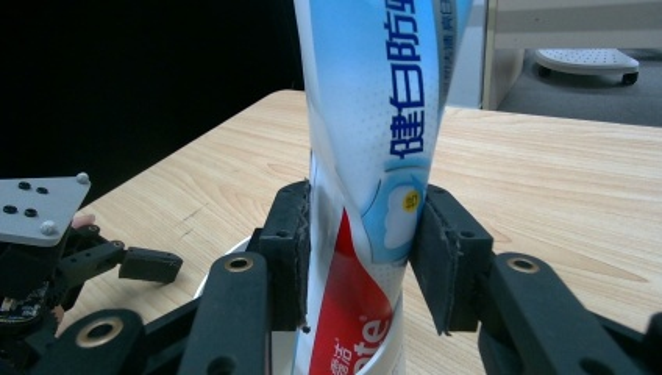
- Is pixel [181, 22] in excess of 80 cm from the lens?
[A] No
[B] Yes
- B
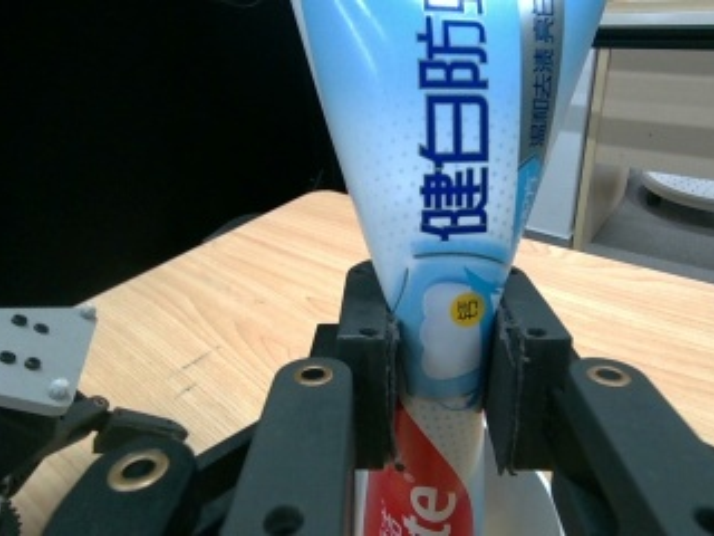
- Is pixel [317, 242] in excess of 81 cm from the lens?
[A] Yes
[B] No
- B
